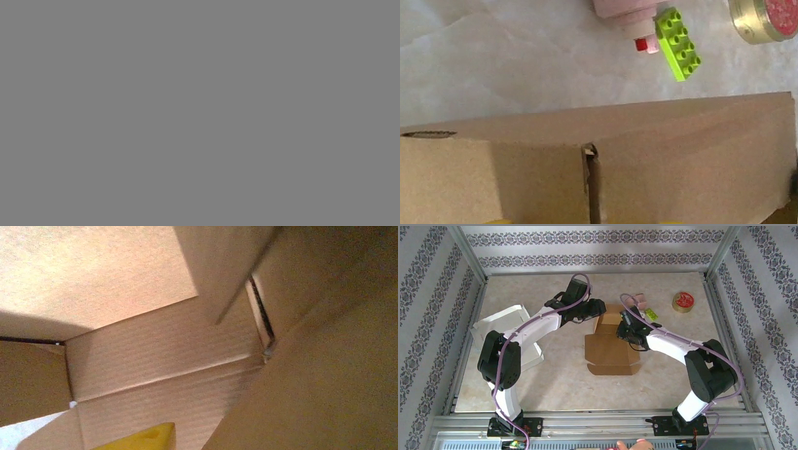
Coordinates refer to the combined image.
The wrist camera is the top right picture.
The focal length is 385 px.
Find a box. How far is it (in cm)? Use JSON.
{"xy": [667, 156], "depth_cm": 9.9}
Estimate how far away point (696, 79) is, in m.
0.387
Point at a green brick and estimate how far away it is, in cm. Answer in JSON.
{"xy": [678, 44], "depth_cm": 35.6}
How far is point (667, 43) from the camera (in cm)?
35.0
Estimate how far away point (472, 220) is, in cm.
11.0
